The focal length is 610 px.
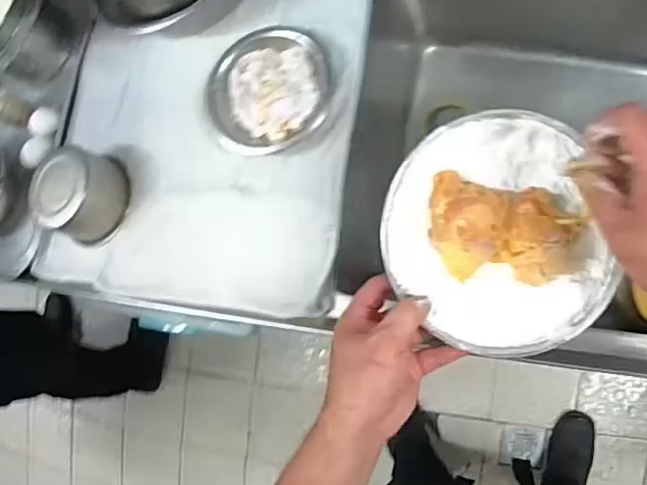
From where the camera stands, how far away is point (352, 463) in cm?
44.1

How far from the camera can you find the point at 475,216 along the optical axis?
46.6 centimetres

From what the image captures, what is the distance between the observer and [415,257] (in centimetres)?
50.1

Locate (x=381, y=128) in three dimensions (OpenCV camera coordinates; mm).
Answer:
(96, -197, 1032)

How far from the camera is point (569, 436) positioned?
1.356 metres

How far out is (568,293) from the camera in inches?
18.87

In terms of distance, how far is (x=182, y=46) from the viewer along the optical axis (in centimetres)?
77.7

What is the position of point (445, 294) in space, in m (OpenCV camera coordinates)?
(0.102, 0.043, 0.499)

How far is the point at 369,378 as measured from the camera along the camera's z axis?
0.450 m

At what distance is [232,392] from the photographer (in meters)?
1.711

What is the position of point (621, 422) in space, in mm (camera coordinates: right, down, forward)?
(755, 462, 1368)

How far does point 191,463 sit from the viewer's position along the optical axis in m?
1.729
